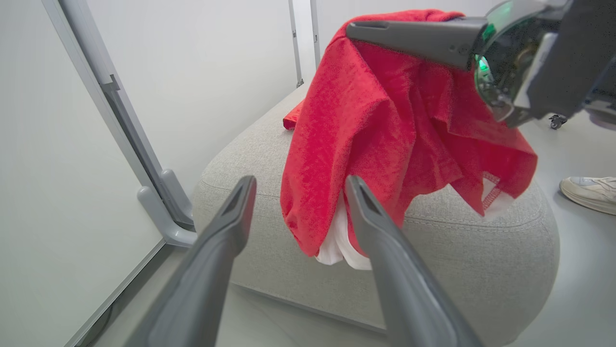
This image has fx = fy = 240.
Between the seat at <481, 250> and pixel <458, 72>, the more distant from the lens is the seat at <481, 250>.
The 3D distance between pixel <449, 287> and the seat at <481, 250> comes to 6 cm.
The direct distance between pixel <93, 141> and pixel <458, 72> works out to 63 cm.
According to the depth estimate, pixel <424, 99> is 16 cm from the camera.
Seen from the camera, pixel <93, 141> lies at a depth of 47 cm.
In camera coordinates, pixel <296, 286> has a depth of 38 cm.
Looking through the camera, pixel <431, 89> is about 15 cm away.
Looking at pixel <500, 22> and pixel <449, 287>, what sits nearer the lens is pixel <500, 22>.
